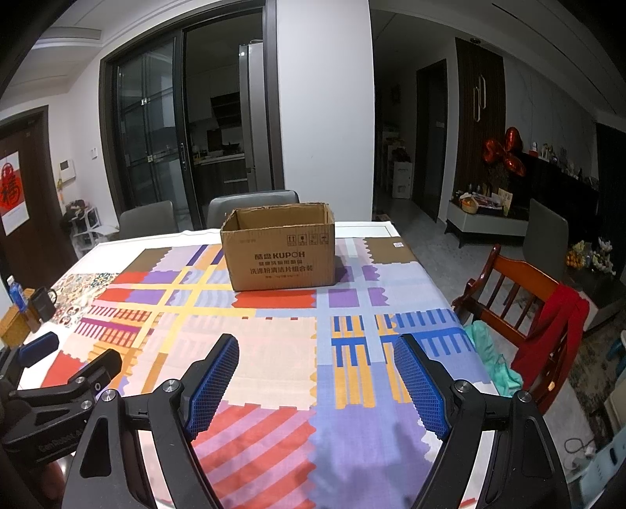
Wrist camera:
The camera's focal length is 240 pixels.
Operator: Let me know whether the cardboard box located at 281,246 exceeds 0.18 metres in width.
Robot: yes
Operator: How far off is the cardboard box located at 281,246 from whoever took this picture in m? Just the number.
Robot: 0.483
